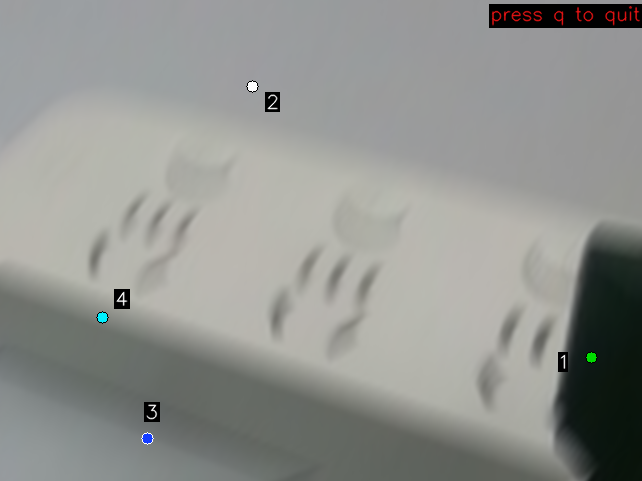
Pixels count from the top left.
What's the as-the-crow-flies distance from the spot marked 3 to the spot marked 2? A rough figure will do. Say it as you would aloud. Fifteen centimetres
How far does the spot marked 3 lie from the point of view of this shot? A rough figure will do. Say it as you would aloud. Nineteen centimetres
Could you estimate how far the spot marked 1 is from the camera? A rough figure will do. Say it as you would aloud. Eleven centimetres
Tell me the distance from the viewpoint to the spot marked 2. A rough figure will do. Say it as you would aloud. Thirty centimetres
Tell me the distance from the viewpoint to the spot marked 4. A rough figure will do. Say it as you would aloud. Eighteen centimetres
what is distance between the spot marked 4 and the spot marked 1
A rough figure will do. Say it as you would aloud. Ten centimetres
